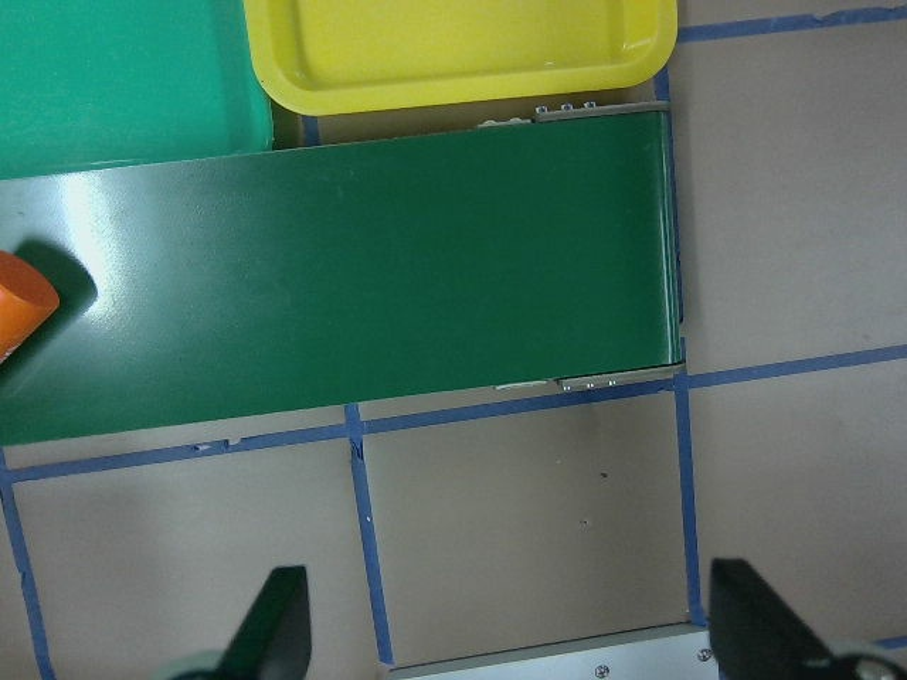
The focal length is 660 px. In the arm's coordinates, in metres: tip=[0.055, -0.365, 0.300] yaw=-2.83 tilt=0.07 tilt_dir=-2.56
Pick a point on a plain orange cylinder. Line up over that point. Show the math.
Plain orange cylinder: pixel (30, 298)
Spot straight below the gripper: (446, 382)
Error right in the image ≈ -0.222 m
Error up in the image ≈ 0.067 m
Image right, in the arm's axes = (cos(yaw), sin(yaw)) = (cos(-2.83), sin(-2.83)) = (-0.952, -0.307)
Image up, in the arm's axes = (-sin(yaw), cos(yaw)) = (0.307, -0.952)
Move = error right × image right + error up × image up = -0.222 × (-0.952, -0.307) + 0.067 × (0.307, -0.952) = (0.232, 0.004) m
Target = tip + move = (0.055, -0.365) + (0.232, 0.004) = (0.287, -0.361) m
Length of the move = √(0.232² + 0.004²) = 0.232 m
Lined up before moving (within 0.02 m)? 0.232 ≥ 0.02, so no
